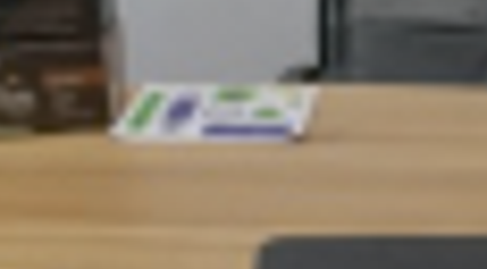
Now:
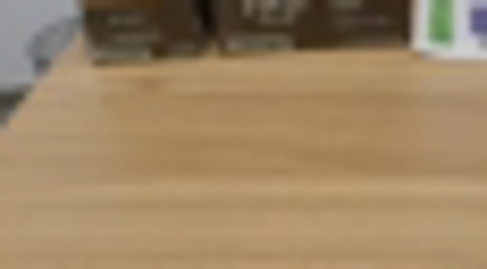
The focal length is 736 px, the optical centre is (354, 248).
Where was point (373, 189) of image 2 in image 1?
[35, 229]
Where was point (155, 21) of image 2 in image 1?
out of view
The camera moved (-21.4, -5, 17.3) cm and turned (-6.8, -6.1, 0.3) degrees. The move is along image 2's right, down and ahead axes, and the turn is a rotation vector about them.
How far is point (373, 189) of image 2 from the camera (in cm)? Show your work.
Match in image 1: (35, 229)
Lens distortion: too large to triangulate
Estimated depth ≈ 41.5 cm
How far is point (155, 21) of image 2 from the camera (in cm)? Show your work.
Match in image 1: out of view, so can't triangulate
Estimated depth ≈ 52.6 cm
